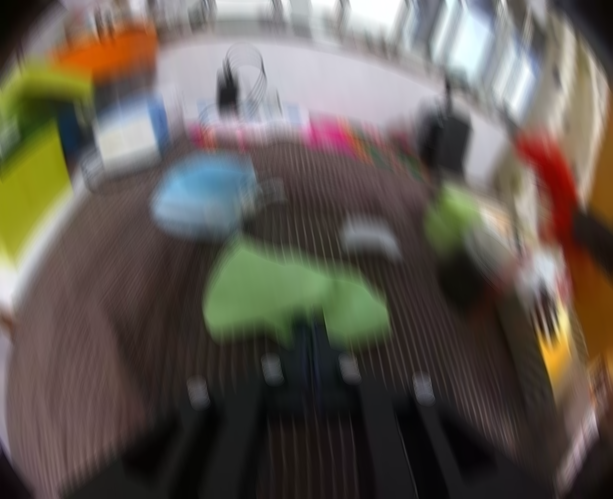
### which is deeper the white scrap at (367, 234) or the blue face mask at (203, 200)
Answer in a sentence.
Seen from the camera, of the white scrap at (367, 234) and the blue face mask at (203, 200) the further one is the white scrap.

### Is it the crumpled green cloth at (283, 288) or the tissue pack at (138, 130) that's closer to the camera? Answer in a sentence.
Between the crumpled green cloth at (283, 288) and the tissue pack at (138, 130), the lens is nearest to the crumpled green cloth.

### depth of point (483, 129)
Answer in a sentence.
As far as I can tell, point (483, 129) is 48.0 centimeters from the camera.

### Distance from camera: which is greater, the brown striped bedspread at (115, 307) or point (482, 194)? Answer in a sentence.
Between the brown striped bedspread at (115, 307) and point (482, 194), the one lying at greater depth is point (482, 194).

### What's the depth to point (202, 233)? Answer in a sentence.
Along the camera's viewing axis, point (202, 233) is 17.7 centimeters out.

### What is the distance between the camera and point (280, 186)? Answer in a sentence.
Relative to the camera, point (280, 186) sits at a depth of 23.6 centimeters.

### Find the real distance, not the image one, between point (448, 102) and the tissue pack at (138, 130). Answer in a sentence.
Between point (448, 102) and the tissue pack at (138, 130), the distance is 66.0 centimeters.

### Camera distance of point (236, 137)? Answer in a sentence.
Point (236, 137) appears at a camera distance of 33.0 centimeters.

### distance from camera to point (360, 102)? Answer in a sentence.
Seen from the camera, point (360, 102) lies at a depth of 45.1 centimeters.

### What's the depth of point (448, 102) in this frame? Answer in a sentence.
The camera sees point (448, 102) at a depth of 42.5 centimeters.

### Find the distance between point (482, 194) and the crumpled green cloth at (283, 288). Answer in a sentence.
The straight-line distance between point (482, 194) and the crumpled green cloth at (283, 288) is 39.0 centimeters.

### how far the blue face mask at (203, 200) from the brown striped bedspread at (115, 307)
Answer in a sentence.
A string stretched from the blue face mask at (203, 200) to the brown striped bedspread at (115, 307) would measure 10.1 centimeters.

